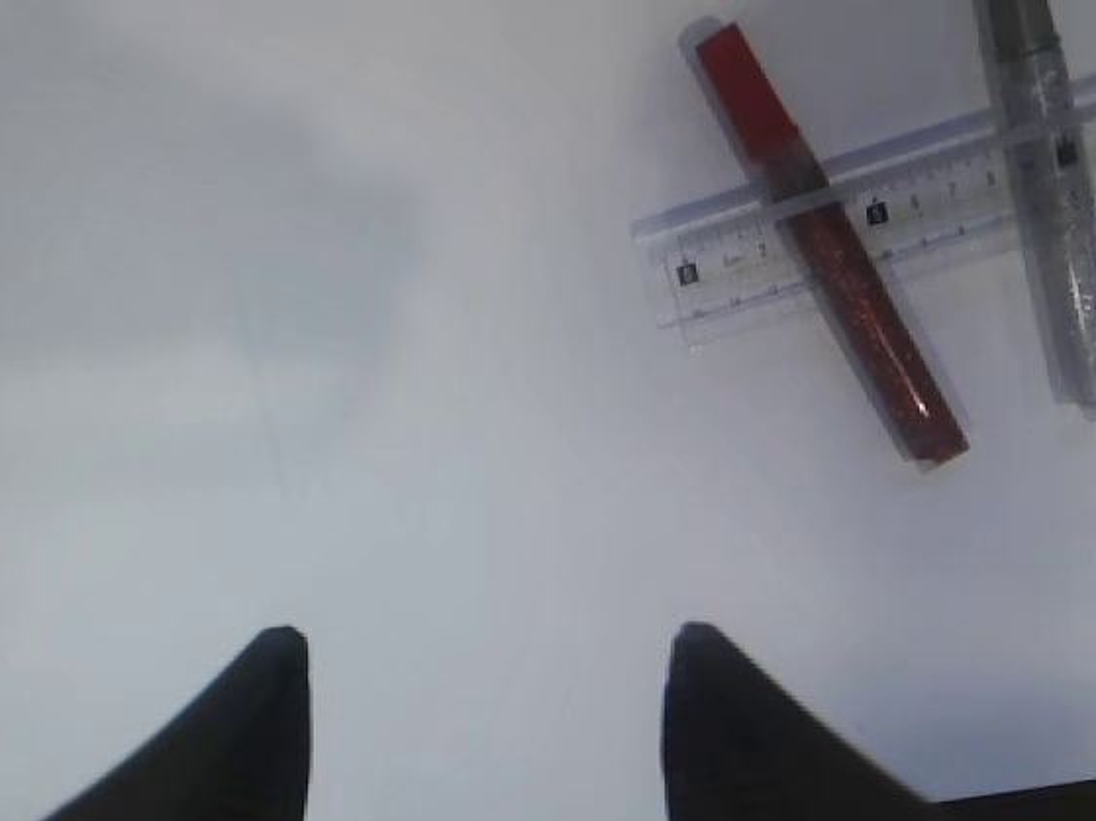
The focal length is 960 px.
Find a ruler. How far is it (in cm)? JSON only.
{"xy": [928, 194], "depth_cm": 25.1}
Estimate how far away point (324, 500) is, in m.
0.273
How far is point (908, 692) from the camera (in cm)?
28.8
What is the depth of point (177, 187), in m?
0.256
